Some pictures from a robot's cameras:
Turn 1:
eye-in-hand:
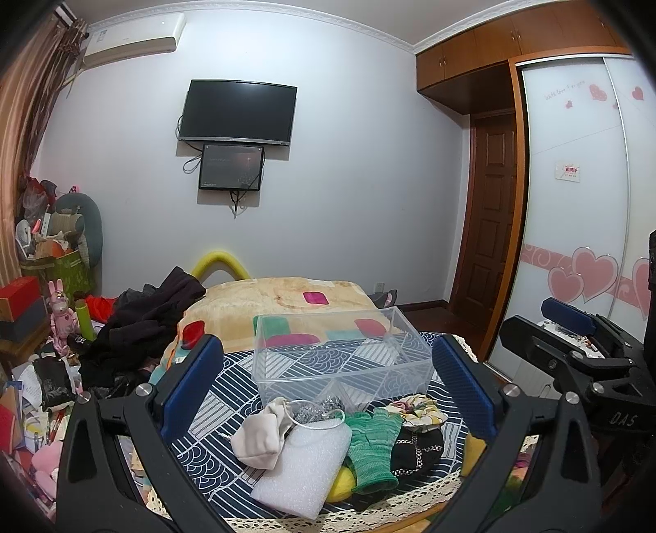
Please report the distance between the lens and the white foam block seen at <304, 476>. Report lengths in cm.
17.1 centimetres
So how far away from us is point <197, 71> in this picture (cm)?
114.1 centimetres
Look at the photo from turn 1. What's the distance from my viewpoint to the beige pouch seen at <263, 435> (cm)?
20.2 centimetres
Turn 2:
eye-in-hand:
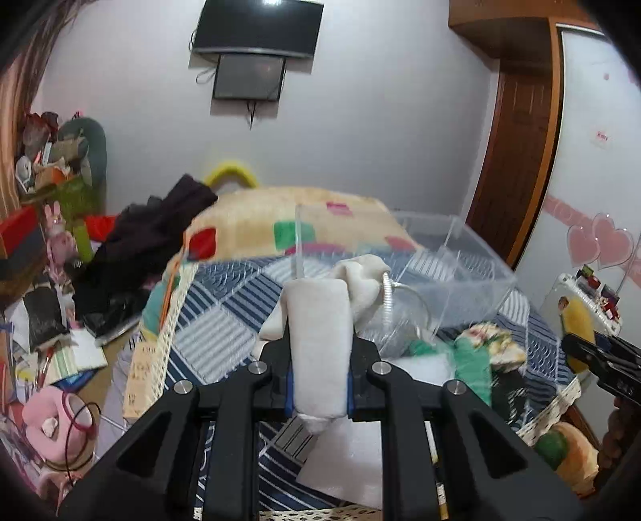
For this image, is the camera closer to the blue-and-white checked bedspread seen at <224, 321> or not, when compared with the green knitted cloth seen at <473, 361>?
No
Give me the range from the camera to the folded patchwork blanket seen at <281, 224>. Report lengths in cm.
60.6 centimetres
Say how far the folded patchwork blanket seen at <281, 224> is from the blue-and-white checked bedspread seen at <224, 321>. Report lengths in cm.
39.4 centimetres
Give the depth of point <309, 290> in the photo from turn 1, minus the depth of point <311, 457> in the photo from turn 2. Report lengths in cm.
88.4 centimetres
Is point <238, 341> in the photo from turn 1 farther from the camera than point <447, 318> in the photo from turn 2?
Yes
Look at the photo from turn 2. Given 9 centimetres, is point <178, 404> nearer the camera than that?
Yes
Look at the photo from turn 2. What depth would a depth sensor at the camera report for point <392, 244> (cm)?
37.0 centimetres
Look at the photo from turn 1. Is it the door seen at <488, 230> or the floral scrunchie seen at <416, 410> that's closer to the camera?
The floral scrunchie
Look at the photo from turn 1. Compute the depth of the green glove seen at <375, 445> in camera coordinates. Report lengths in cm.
21.2 centimetres
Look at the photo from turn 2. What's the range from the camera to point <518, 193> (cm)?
148.0 centimetres
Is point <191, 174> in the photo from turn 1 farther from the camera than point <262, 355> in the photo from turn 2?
Yes
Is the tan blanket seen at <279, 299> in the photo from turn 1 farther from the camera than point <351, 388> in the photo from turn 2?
Yes
